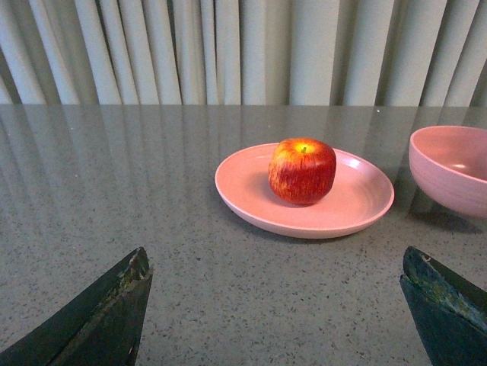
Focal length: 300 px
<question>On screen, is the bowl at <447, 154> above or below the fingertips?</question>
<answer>above</answer>
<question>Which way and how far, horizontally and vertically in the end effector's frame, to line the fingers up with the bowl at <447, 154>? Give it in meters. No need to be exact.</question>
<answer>right: 0.24 meters, down: 0.08 meters</answer>
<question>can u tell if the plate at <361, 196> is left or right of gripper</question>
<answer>right</answer>
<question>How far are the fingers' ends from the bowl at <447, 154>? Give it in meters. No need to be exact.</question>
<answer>0.36 meters</answer>
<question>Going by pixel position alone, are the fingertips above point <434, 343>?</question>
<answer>yes</answer>
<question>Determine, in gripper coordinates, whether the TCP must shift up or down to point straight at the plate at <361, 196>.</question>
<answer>down</answer>
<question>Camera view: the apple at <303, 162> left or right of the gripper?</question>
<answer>right</answer>
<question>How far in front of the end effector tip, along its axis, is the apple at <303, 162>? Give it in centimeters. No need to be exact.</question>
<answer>19 centimeters</answer>
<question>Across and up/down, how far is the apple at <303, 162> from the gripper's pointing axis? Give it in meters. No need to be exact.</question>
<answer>right: 0.05 meters, down: 0.06 meters</answer>
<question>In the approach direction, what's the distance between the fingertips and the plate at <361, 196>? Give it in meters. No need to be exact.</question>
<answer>0.21 meters</answer>
